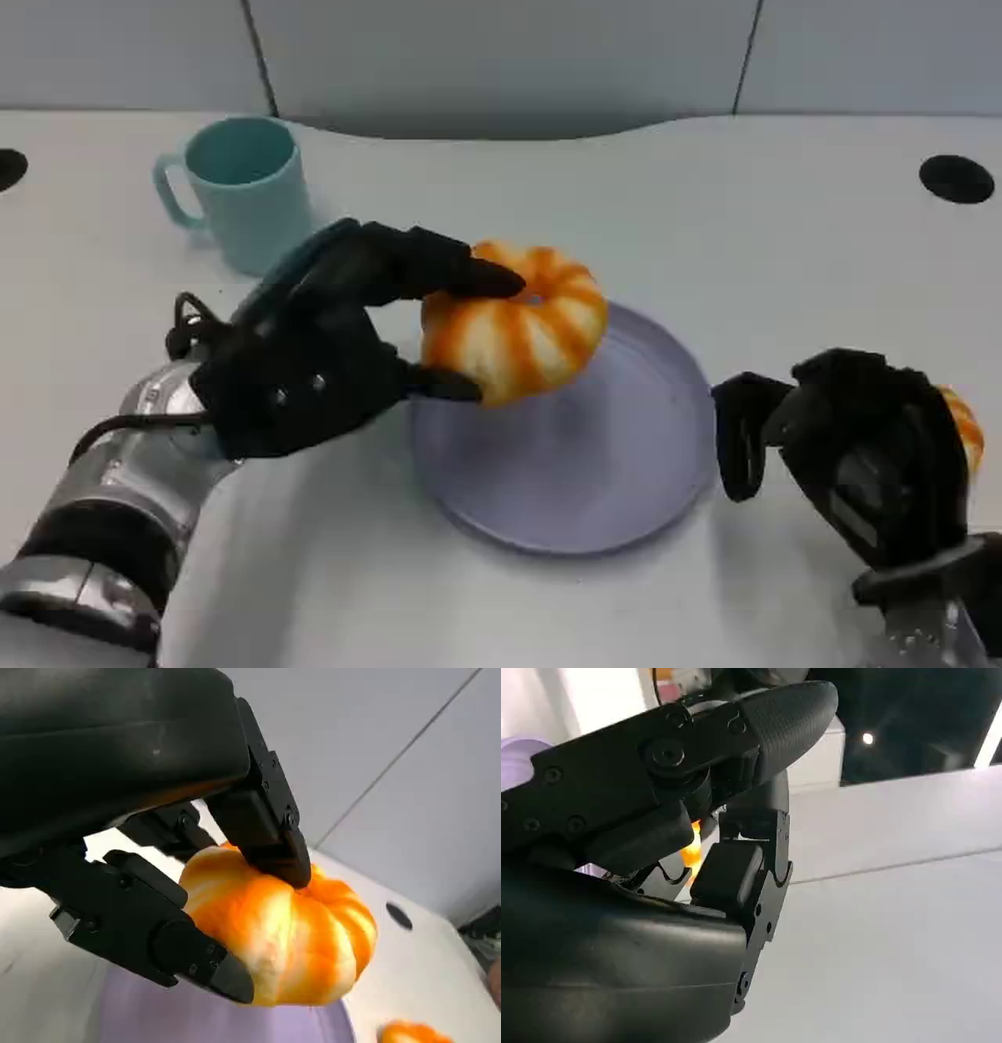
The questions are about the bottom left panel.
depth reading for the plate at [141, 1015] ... 19.1 cm
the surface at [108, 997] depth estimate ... 19.1 cm
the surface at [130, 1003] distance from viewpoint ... 19.3 cm
